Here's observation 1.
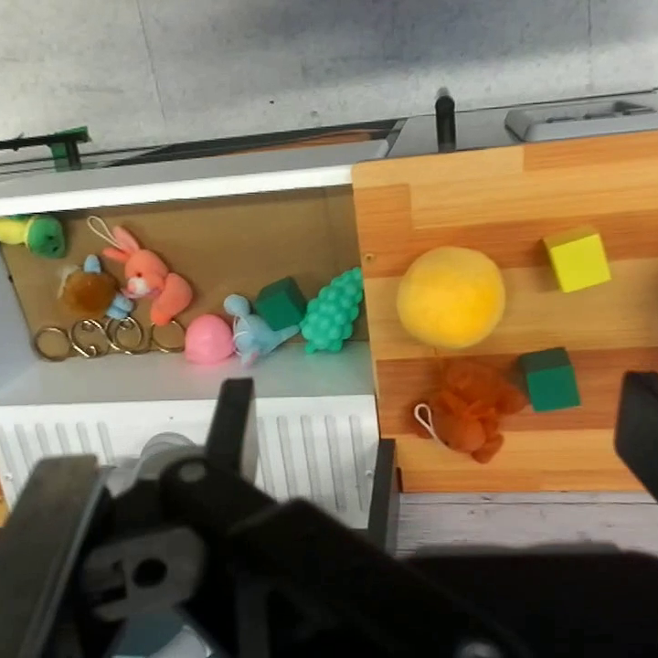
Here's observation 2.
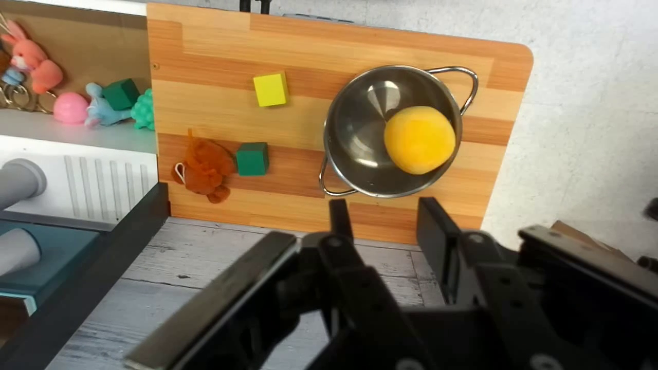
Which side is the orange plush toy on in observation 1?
Right
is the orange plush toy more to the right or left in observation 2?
Left
